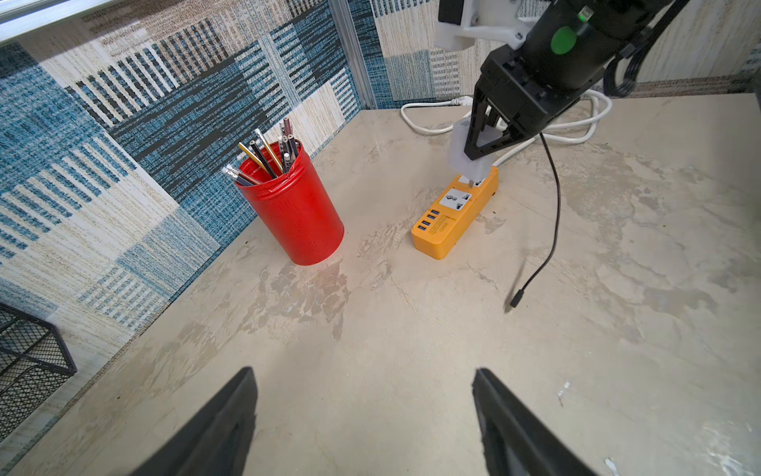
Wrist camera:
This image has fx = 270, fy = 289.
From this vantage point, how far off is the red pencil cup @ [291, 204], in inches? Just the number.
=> 14.0
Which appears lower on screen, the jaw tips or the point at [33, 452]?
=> the point at [33, 452]
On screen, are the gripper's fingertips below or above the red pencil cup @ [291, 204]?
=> below
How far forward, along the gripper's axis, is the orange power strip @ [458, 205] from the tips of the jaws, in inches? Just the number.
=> 10.9
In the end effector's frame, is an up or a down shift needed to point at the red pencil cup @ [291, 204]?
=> down
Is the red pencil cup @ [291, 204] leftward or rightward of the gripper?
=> left
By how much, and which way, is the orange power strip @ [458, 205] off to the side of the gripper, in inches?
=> right 4.9
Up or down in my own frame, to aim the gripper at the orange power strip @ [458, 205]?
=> down
